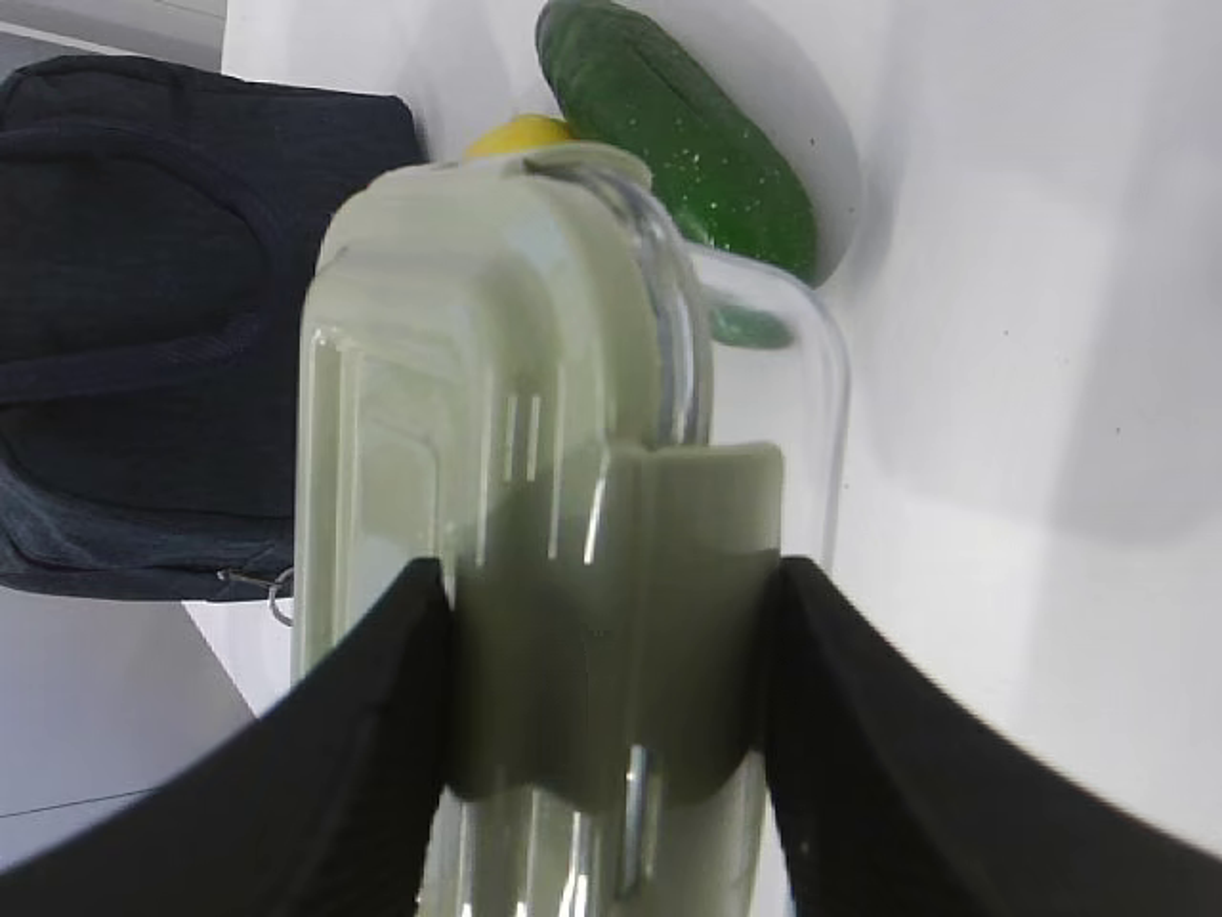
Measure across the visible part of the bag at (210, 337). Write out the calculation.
Actual span ≈ 24.0 cm
Edges: (210, 75), (210, 598)
Span in the image = 598 - 75 = 523 px
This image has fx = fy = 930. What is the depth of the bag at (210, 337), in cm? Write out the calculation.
Depth = focal length × actual span / span in the image = 930 × 24.0 / 523 = 42.7 cm
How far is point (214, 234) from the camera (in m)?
0.392
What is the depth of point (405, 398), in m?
0.134
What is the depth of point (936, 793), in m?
0.070
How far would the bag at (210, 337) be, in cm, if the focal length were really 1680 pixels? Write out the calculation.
Depth = focal length × actual span / span in the image = 1680 × 24.0 / 523 = 77.1 cm
